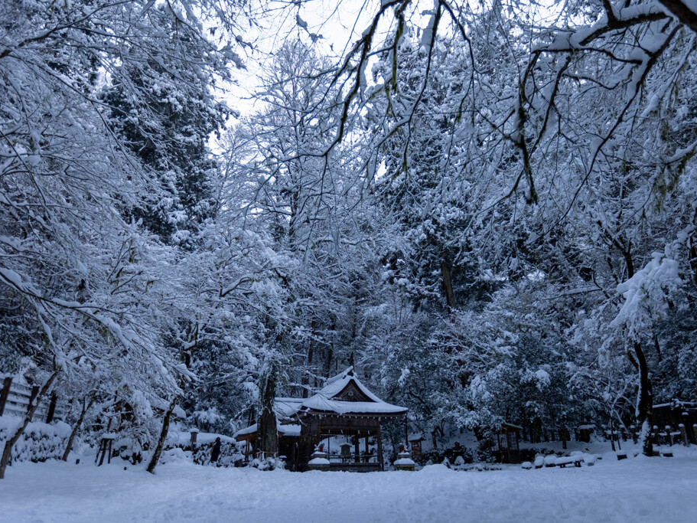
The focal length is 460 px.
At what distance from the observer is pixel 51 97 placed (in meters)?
5.95

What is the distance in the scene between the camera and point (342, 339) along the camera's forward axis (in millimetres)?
33491

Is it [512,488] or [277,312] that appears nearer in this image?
[512,488]

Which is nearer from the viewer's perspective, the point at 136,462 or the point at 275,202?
the point at 275,202

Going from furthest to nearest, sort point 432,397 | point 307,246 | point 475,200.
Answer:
point 432,397, point 475,200, point 307,246

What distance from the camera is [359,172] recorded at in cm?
439

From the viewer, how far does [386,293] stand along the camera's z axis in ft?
84.7

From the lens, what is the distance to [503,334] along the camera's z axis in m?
19.8

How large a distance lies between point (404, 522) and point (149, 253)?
33.2ft

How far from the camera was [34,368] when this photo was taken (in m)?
12.6

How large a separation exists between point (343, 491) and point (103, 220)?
7376mm

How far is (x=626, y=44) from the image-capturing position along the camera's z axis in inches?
154

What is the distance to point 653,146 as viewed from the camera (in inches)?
227

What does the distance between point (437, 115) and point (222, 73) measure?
2.47m

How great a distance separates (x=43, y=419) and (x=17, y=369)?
2188 millimetres

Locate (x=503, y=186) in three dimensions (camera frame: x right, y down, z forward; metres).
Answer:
(2.10, -1.02, 6.20)

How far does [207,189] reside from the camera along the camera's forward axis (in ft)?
72.8

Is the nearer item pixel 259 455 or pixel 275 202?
pixel 275 202

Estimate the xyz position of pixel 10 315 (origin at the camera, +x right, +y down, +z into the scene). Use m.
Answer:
(-8.95, 1.42, 12.44)

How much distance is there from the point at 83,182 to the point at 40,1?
2306mm

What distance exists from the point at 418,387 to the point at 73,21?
20.5 meters

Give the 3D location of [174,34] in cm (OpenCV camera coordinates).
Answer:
(-168, -219, 451)

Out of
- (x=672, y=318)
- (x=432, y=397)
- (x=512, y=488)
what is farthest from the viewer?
(x=432, y=397)
